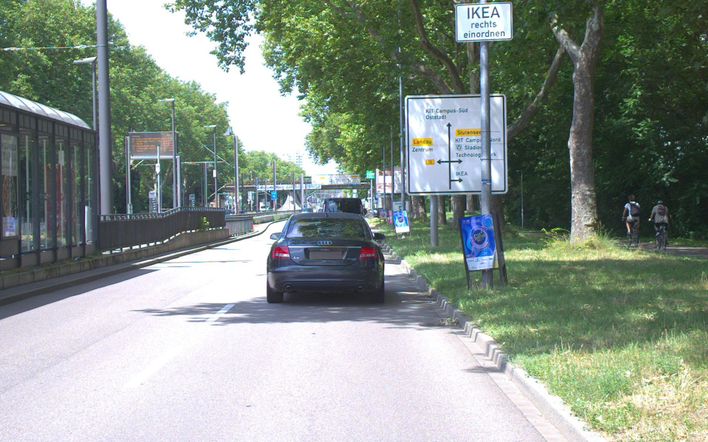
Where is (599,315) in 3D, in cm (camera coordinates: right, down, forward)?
(302, 116, 1571)

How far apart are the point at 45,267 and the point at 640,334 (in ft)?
43.2

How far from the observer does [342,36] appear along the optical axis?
174 feet

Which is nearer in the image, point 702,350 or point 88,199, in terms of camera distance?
point 702,350

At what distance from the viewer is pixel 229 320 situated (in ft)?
58.4

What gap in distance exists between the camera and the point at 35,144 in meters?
26.4

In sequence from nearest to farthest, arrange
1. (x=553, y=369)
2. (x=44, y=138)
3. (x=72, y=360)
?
(x=553, y=369) → (x=72, y=360) → (x=44, y=138)

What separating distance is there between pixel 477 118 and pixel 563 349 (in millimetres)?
28920

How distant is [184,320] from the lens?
1780 centimetres

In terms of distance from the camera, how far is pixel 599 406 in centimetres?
924

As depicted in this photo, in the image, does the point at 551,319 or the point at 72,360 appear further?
the point at 551,319

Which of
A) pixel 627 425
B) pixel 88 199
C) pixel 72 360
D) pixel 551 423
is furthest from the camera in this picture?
pixel 88 199

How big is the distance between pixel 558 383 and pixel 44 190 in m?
15.2

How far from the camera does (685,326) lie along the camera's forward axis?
46.6 ft

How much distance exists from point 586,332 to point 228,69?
3696 centimetres

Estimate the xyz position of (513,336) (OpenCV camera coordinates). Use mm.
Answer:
(1774, 1279, 14215)

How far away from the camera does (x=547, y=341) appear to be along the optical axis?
1341cm

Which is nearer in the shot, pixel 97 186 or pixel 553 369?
pixel 553 369

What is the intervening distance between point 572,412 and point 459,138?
32.4m

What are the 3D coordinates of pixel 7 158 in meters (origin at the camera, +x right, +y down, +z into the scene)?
(-5.72, -1.02, 21.02)

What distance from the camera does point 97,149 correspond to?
29146 mm

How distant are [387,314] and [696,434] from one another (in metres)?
11.2

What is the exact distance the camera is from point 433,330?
1670 centimetres
